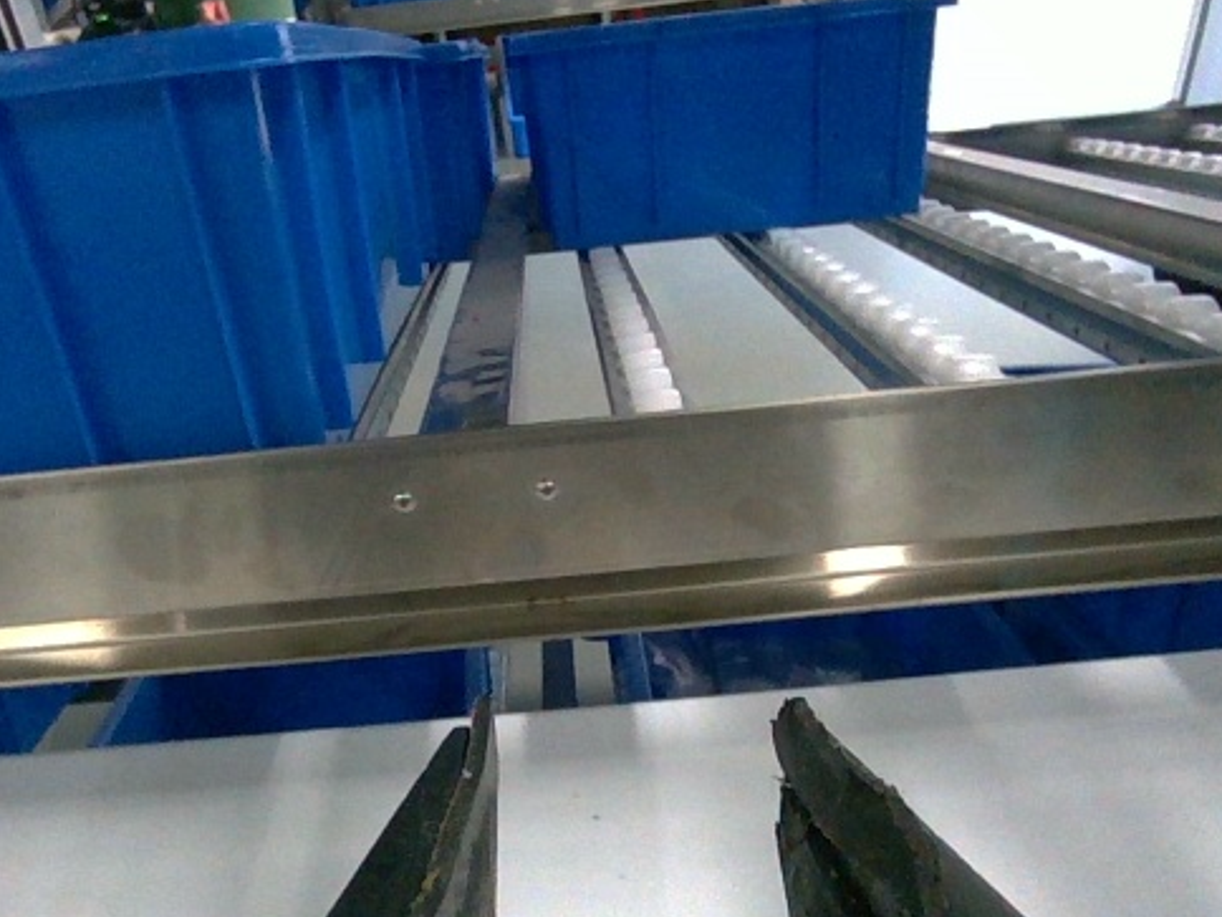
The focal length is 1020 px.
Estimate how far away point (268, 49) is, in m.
0.346
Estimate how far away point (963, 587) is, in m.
0.435
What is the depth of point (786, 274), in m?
0.766
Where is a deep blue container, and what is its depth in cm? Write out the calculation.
Location: (634, 162)
Edge pixels: (530, 143), (925, 103)
Size in pixels = sqrt((925 - 530)^2 + (143 - 103)^2) = 397 px
Actual size: about 32.3 cm
Depth = focal length * actual size / size in pixels = 1020 * 32.3 / 397 = 83.0 cm
